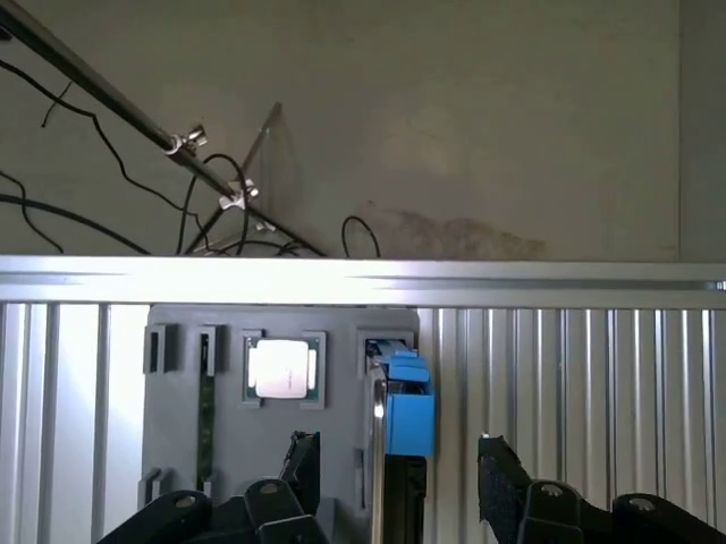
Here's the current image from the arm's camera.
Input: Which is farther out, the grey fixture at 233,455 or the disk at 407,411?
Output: That would be the grey fixture.
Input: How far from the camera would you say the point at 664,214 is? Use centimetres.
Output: Roughly 121.1 centimetres from the viewpoint.
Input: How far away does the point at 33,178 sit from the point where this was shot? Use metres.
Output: 1.182 metres or so.
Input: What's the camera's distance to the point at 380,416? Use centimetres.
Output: I'd estimate 19.7 centimetres.
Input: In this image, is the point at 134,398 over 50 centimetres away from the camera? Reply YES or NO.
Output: NO
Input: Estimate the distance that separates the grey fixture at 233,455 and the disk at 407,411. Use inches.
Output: Approximately 7.9 inches.
